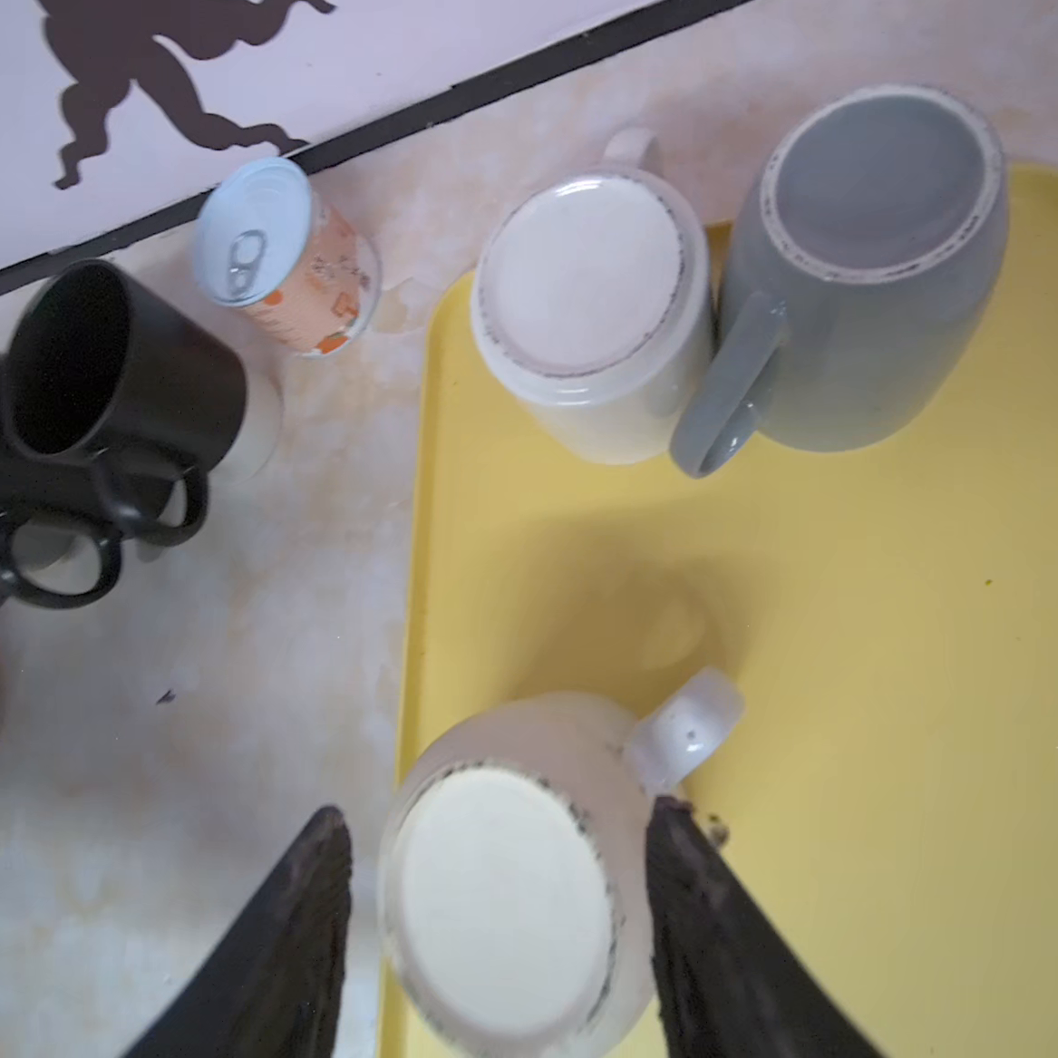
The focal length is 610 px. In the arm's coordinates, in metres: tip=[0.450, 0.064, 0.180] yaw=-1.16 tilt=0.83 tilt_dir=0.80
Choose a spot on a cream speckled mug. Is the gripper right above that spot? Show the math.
Cream speckled mug: at (506, 902)
Going straight down, the gripper lands at: (606, 760)
Offset right in the image ≈ -0.025 m
Offset up in the image ≈ -0.032 m
Image right, in the arm's axes = (cos(yaw), sin(yaw)) = (cos(-1.16), sin(-1.16)) = (0.399, -0.917)
Image up, in the arm's axes = (-sin(yaw), cos(yaw)) = (0.917, 0.399)
Move = offset right × image right + offset up × image up = -0.025 × (0.399, -0.917) + (-0.032) × (0.917, 0.399) = (-0.039, 0.010) m
Target = tip + move = (0.450, 0.064) + (-0.039, 0.010) = (0.411, 0.074) m
Distance to move = √((-0.039)² + 0.010²) = 0.040 m
Lined up (within 0.02 m)? 0.040 ≥ 0.02, so no
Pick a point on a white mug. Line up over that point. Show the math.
White mug: at (580, 317)
Going straight down, the gripper lands at: (606, 760)
Offset right in the image ≈ 0.001 m
Offset up in the image ≈ 0.127 m
Image right, in the arm's axes = (cos(yaw), sin(yaw)) = (cos(-1.16), sin(-1.16)) = (0.399, -0.917)
Image up, in the arm's axes = (-sin(yaw), cos(yaw)) = (0.917, 0.399)
Move = offset right × image right + offset up × image up = 0.001 × (0.399, -0.917) + 0.127 × (0.917, 0.399) = (0.117, 0.050) m
Target = tip + move = (0.450, 0.064) + (0.117, 0.050) = (0.567, 0.114) m
Distance to move = √(0.117² + 0.050²) = 0.127 m
Lined up to begin with (within 0.02 m)? 0.127 ≥ 0.02, so no
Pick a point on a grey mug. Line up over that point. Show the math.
Grey mug: at (864, 272)
Going straight down, the gripper lands at: (606, 760)
Offset right in the image ≈ 0.077 m
Offset up in the image ≈ 0.111 m
Image right, in the arm's axes = (cos(yaw), sin(yaw)) = (cos(-1.16), sin(-1.16)) = (0.399, -0.917)
Image up, in the arm's axes = (-sin(yaw), cos(yaw)) = (0.917, 0.399)
Move = offset right × image right + offset up × image up = 0.077 × (0.399, -0.917) + 0.111 × (0.917, 0.399) = (0.133, -0.026) m
Target = tip + move = (0.450, 0.064) + (0.133, -0.026) = (0.583, 0.038) m
Distance to move = √(0.133² + (-0.026)²) = 0.136 m
Lined up to begin with (within 0.02 m)? 0.136 ≥ 0.02, so no
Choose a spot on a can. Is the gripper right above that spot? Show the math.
Can: at (288, 252)
Going straight down, the gripper lands at: (606, 760)
Offset right in the image ≈ -0.141 m
Offset up in the image ≈ 0.202 m
Image right, in the arm's axes = (cos(yaw), sin(yaw)) = (cos(-1.16), sin(-1.16)) = (0.399, -0.917)
Image up, in the arm's axes = (-sin(yaw), cos(yaw)) = (0.917, 0.399)
Move = offset right × image right + offset up × image up = -0.141 × (0.399, -0.917) + 0.202 × (0.917, 0.399) = (0.129, 0.210) m
Target = tip + move = (0.450, 0.064) + (0.129, 0.210) = (0.579, 0.274) m
Distance to move = √(0.129² + 0.210²) = 0.246 m
Lined up (within 0.02 m)? 0.246 ≥ 0.02, so no
